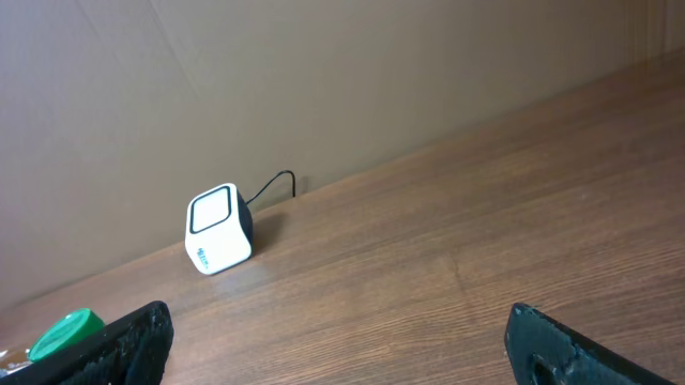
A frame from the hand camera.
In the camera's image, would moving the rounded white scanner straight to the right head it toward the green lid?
no
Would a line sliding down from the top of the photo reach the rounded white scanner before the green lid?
yes
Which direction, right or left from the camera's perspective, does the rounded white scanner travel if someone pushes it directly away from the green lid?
right
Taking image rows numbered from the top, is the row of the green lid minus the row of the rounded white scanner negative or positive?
positive
